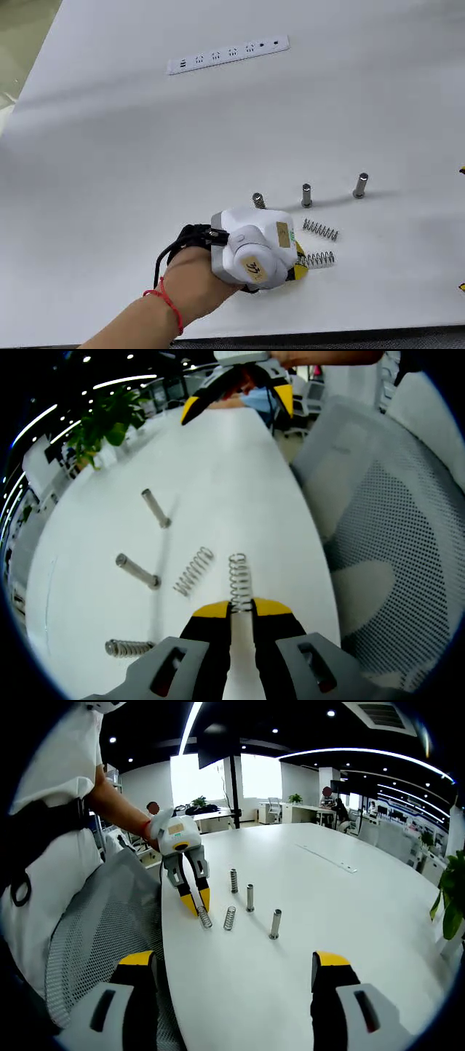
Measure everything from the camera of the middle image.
> camera to the point at (367, 492) longer than camera to the point at (148, 486)?
No
> Give me the direct distance from the point at (108, 561) to the point at (171, 586). Tell me briefly.
I get 12.3 centimetres.
> what depth is the point at (171, 586) at
Tell me briefly.
I'd say 14.1 centimetres.
> Which object lies further away from the lens, the point at (310, 627) or the point at (177, 583)? Tell me briefly.
I think the point at (177, 583).
> Which is at less depth: the point at (108, 561) or the point at (283, 594)? Tell me briefly.
It looks like the point at (283, 594) is nearer.
> Taking depth into account, what's the distance between the point at (310, 627) and the point at (283, 594)? Tell me briefly.
Straight line: 4.1 centimetres.
